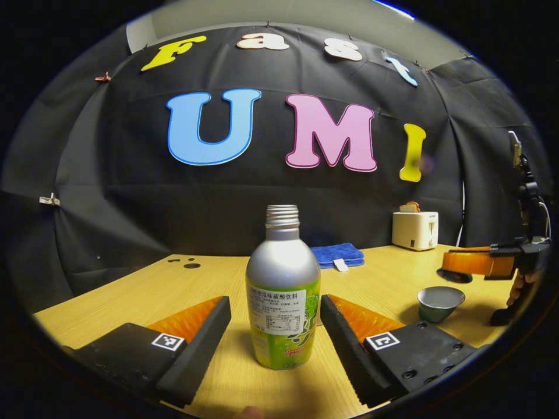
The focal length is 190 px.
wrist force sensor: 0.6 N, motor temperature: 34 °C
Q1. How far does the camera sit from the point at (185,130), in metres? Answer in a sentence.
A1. The point at (185,130) lies at roughly 0.507 m from the camera.

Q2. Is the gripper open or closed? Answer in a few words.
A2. Open, around the bottle

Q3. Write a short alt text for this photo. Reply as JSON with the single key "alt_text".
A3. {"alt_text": "Fisheye view of a gripper around a silver and green bottle on a wooden table, with colourful letters on a black backdrop behind."}

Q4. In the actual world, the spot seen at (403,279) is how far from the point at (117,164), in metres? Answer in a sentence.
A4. In the real scene, the spot seen at (403,279) and the point at (117,164) are separated by 0.996 m, point to point.

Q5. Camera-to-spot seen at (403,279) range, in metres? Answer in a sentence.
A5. The depth at the spot seen at (403,279) is 0.346 m.

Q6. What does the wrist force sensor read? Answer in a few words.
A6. 0.6 N

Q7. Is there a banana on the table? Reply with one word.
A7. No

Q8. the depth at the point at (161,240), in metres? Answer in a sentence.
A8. The distance from the camera to the point at (161,240) is 0.575 m.

